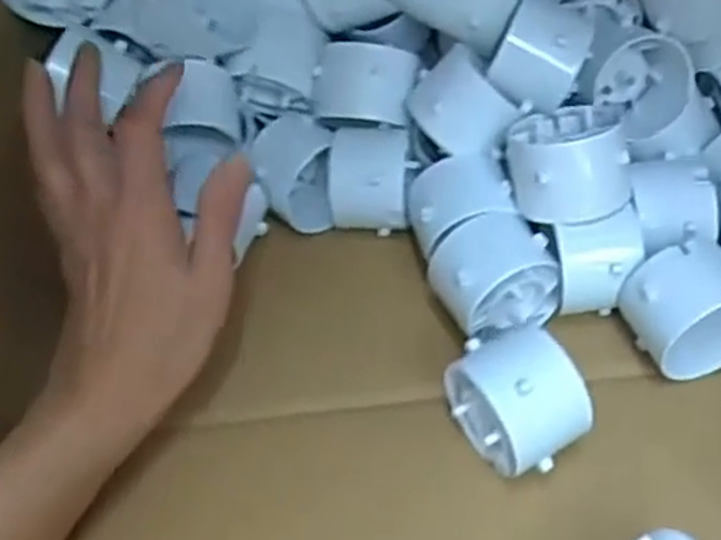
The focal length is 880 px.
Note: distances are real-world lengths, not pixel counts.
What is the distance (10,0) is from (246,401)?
214 millimetres

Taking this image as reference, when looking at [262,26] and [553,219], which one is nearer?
[553,219]

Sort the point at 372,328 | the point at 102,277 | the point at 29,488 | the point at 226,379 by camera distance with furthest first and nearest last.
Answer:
the point at 372,328 > the point at 226,379 > the point at 102,277 > the point at 29,488

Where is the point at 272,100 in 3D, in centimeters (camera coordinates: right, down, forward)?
(-4.4, -8.5, 44.3)

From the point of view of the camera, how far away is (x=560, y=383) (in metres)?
0.32

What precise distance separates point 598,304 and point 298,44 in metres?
0.19

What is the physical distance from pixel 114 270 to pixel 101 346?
0.098 feet

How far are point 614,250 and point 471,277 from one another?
61mm

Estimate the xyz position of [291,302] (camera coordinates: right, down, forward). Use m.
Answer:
(-0.033, 0.016, 0.428)

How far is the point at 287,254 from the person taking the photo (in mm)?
435

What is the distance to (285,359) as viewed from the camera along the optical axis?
1.369 feet

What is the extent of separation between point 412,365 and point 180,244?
0.14 metres

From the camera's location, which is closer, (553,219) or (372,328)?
(553,219)

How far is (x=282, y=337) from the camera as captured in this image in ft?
1.38

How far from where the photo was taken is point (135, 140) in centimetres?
34.9

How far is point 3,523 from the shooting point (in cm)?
30.9

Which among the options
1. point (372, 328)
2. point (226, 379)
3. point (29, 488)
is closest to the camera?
point (29, 488)

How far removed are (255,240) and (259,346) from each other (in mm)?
51

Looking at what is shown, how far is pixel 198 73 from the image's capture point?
1.332 ft

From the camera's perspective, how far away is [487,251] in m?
0.36

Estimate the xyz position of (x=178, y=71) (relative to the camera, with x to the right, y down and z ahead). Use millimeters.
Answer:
(-74, -81, 363)

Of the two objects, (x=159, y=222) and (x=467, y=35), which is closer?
(x=159, y=222)

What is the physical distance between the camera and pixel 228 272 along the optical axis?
0.35m
